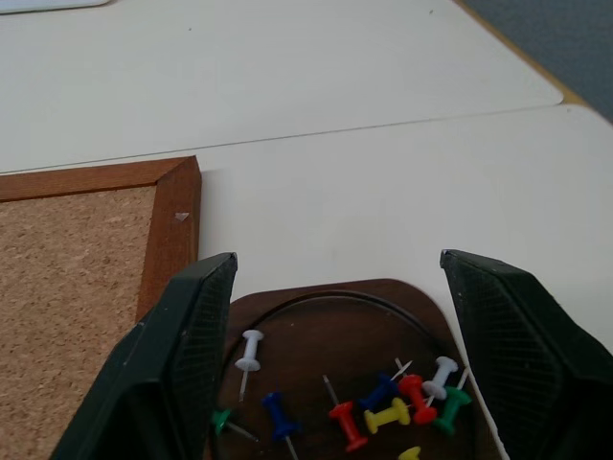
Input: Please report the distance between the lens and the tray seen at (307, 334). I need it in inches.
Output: Roughly 5.6in.
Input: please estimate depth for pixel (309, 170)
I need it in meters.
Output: Depth: 0.212m.
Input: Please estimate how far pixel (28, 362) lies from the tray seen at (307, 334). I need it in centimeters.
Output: Roughly 10.1cm in a straight line.
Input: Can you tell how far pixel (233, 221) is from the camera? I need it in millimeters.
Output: The camera is 184mm from pixel (233, 221).
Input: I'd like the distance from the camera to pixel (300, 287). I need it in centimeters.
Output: That's 16.2cm.
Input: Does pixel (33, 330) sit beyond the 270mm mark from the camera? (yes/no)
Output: no
